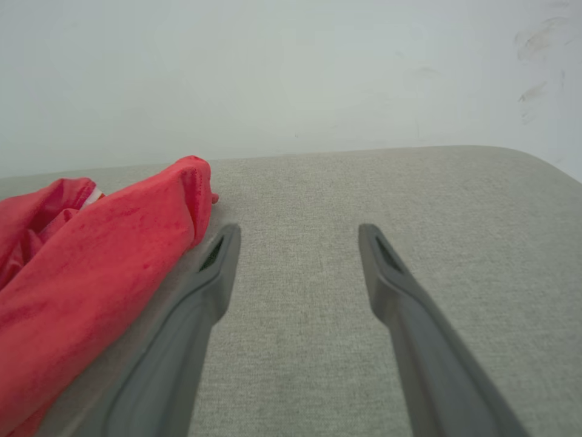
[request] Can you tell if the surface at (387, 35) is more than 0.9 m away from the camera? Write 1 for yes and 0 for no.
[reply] 0
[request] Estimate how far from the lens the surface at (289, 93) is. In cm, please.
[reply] Roughly 52.7 cm from the viewpoint.
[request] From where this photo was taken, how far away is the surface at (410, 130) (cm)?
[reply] It's 56.4 cm away.
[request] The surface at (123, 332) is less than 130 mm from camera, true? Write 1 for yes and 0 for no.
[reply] 0
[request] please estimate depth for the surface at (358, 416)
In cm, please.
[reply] The depth is 14.8 cm.
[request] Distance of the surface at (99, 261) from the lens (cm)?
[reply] It's 17.6 cm away.
